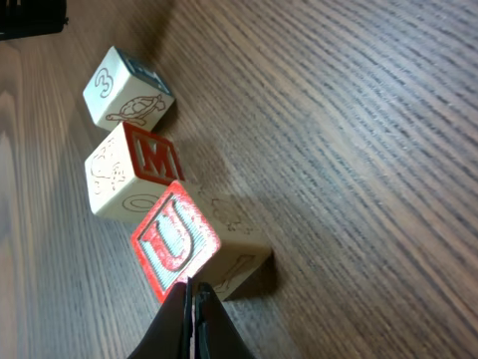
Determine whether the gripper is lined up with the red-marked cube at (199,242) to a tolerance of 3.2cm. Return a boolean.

true

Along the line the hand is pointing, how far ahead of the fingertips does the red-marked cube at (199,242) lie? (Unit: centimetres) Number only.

0.7

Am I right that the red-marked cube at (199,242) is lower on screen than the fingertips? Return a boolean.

false

